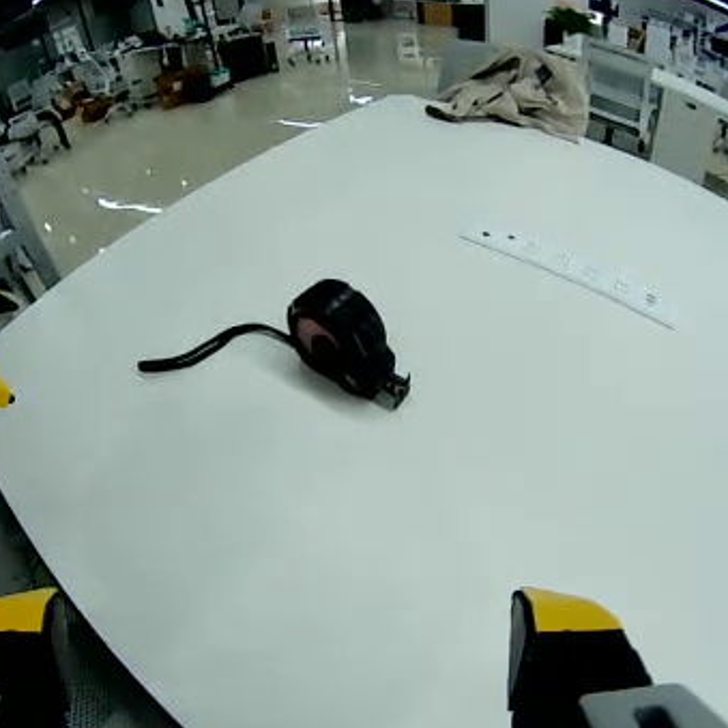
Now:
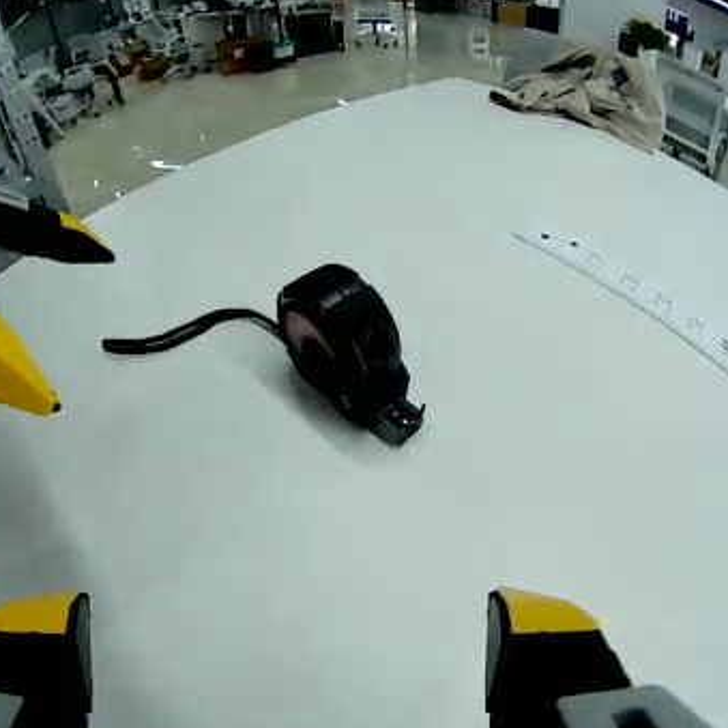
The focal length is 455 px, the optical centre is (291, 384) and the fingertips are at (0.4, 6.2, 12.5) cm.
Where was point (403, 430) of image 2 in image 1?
[396, 396]
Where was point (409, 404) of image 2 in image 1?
[397, 376]
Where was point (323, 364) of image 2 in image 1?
[330, 354]
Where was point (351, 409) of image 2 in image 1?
[354, 384]
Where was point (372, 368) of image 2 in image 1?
[369, 351]
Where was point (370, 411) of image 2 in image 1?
[370, 384]
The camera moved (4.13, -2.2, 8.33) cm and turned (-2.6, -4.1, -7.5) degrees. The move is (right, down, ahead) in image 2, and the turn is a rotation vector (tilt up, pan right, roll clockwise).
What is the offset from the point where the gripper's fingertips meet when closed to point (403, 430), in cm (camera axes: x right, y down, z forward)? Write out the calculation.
Match in image 1: (396, 396)
Lens distortion: small
Without the rotation = (396, 396) rotated by (2.6, 4.1, 7.5) degrees = (430, 391)
Shift in y = 391 − 430 = -39 px
Pixels from centre = 391 − 384 = 7 px
Depth = (focal length × move down − pixels from centre × move ahead) ÷ shift = (455 × (-2.2) − 7 × 8.33) ÷ (-39) = (-1001 − 58.31) ÷ (-39) = -1059.31 ÷ (-39) = 27.2 cm
Right of the camera ≈ 6.8 cm
Down from the camera ≈ 2.9 cm
Offset = (right, down, depth) − fingertips = (6.8, 2.9, 27.2) − (0.4, 6.2, 12.5) = (6.4, -3.3, 14.7) cm
Is that point where the fingertips would close? no
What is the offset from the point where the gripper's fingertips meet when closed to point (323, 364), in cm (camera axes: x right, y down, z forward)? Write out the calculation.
Match in image 1: (330, 354)
Lens distortion: small
Without the rotation = (330, 354) rotated by (2.6, 4.1, 7.5) degrees = (368, 340)
Shift in x = 368 − 323 = 45 px
Pixels from centre = 368 − 291 = 77 px
Depth = (focal length × move right − pixels from centre × move ahead) ÷ shift = (455 × 4.13 − 77 × 8.33) ÷ 45 = (1879.15 − 641.41) ÷ 45 = 1237.74 ÷ 45 = 27.5 cm
Right of the camera = (x − centre x) × depth ÷ focal length = (323 − 291) × 27.5 ÷ 455 = 1.9 cm
Down from the camera = (y − centre y) × depth ÷ focal length = (364 − 384) × 27.5 ÷ 455 = -1.2 cm
Offset = (right, down, depth) − fingertips = (1.9, -1.2, 27.5) − (0.4, 6.2, 12.5) = (1.5, -7.4, 15.0) cm
Is that point where the fingertips would close? no
